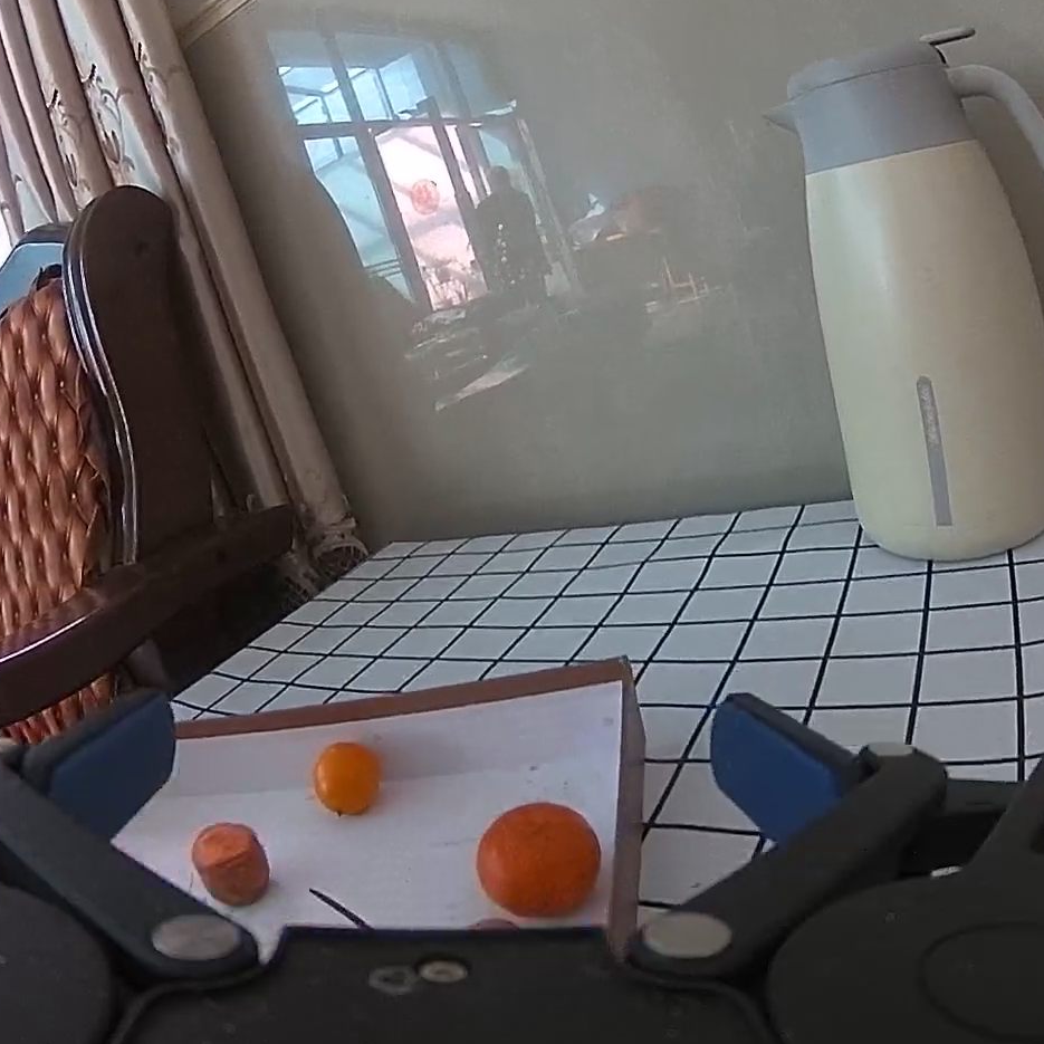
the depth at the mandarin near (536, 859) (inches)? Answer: About 9.9 in.
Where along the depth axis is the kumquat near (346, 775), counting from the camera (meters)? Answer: Around 0.351 m.
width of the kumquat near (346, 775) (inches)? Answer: About 1.2 in across.
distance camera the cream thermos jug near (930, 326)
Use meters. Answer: 0.352 m.
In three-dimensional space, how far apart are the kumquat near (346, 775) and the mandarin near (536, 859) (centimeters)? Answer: That's roughly 12.4 cm.
